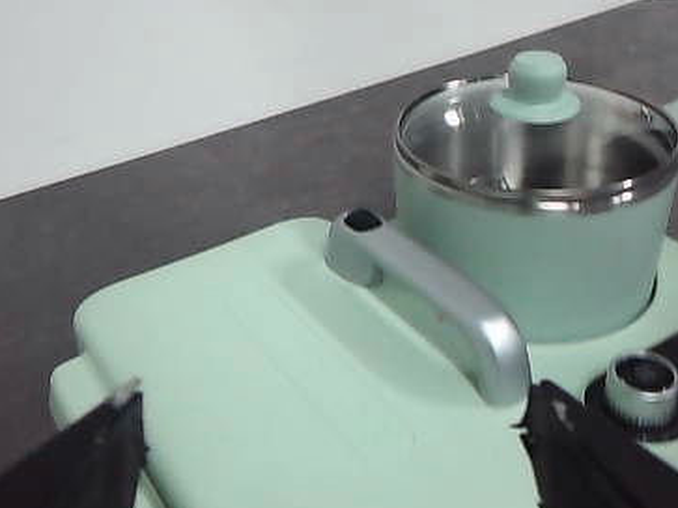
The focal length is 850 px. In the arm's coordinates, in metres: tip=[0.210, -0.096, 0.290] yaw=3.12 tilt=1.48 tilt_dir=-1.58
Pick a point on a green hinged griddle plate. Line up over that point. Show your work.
Green hinged griddle plate: pixel (337, 497)
Spot straight below the gripper: below the image
Error right in the image ≈ -0.017 m
Error up in the image ≈ 0.155 m
Image right, in the arm's axes = (cos(yaw), sin(yaw)) = (cos(3.12), sin(3.12)) = (-1.000, 0.022)
Image up, in the arm's axes = (-sin(yaw), cos(yaw)) = (-0.022, -1.000)
Move = error right × image right + error up × image up = -0.017 × (-1.000, 0.022) + 0.155 × (-0.022, -1.000) = (0.014, -0.155) m
Target = tip + move = (0.210, -0.096) + (0.014, -0.155) = (0.224, -0.251) m
Length of the move = √(0.014² + (-0.155)²) = 0.156 m
Already lined up (within 0.02 m)? 0.156 ≥ 0.02, so no
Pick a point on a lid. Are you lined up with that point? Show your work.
Lid: pixel (529, 141)
Spot straight below the gripper: below the image
Error right in the image ≈ 0.097 m
Error up in the image ≈ 0.352 m
Image right, in the arm's axes = (cos(yaw), sin(yaw)) = (cos(3.12), sin(3.12)) = (-1.000, 0.022)
Image up, in the arm's axes = (-sin(yaw), cos(yaw)) = (-0.022, -1.000)
Move = error right × image right + error up × image up = 0.097 × (-1.000, 0.022) + 0.352 × (-0.022, -1.000) = (-0.105, -0.350) m
Target = tip + move = (0.210, -0.096) + (-0.105, -0.350) = (0.105, -0.446) m
Length of the move = √((-0.105)² + (-0.350)²) = 0.365 m
Lined up (within 0.02 m)? 0.365 ≥ 0.02, so no
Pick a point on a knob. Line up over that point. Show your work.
Knob: pixel (641, 380)
Spot straight below the gripper: below the image
Error right in the image ≈ 0.125 m
Error up in the image ≈ 0.229 m
Image right, in the arm's axes = (cos(yaw), sin(yaw)) = (cos(3.12), sin(3.12)) = (-1.000, 0.022)
Image up, in the arm's axes = (-sin(yaw), cos(yaw)) = (-0.022, -1.000)
Move = error right × image right + error up × image up = 0.125 × (-1.000, 0.022) + 0.229 × (-0.022, -1.000) = (-0.130, -0.226) m
Target = tip + move = (0.210, -0.096) + (-0.130, -0.226) = (0.080, -0.322) m
Length of the move = √((-0.130)² + (-0.226)²) = 0.261 m
Already lined up (within 0.02 m)? 0.261 ≥ 0.02, so no
